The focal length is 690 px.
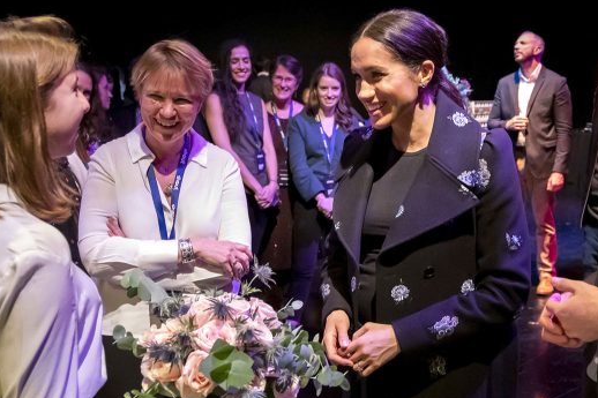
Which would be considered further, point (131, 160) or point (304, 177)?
point (304, 177)

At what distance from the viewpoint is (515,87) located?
5602 millimetres

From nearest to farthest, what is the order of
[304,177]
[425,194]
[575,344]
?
[575,344] → [425,194] → [304,177]

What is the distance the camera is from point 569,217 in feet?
27.8

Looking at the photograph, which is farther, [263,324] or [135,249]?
[135,249]

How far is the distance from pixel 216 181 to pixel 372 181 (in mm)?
544

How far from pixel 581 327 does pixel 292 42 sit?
7461 millimetres

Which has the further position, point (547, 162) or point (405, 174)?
point (547, 162)

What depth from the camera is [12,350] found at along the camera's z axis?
1.11 m

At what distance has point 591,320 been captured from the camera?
121cm

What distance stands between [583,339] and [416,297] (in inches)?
22.8

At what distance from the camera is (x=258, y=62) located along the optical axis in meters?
5.87

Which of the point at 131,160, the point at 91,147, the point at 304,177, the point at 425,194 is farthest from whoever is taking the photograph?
the point at 304,177

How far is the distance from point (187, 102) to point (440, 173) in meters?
0.82

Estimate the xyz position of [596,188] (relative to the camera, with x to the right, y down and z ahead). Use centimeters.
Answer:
(136, -5, 305)

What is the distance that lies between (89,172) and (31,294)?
1.13m

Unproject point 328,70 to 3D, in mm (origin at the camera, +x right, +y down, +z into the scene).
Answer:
(219, -919, 5032)

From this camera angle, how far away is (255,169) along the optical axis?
491 cm

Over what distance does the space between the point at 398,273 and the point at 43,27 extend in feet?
3.30

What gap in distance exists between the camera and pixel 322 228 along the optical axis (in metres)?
5.08

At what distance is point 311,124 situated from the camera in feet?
16.4

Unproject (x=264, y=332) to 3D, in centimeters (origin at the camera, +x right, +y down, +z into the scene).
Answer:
(-7, 27, 142)

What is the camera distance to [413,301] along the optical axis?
178 centimetres
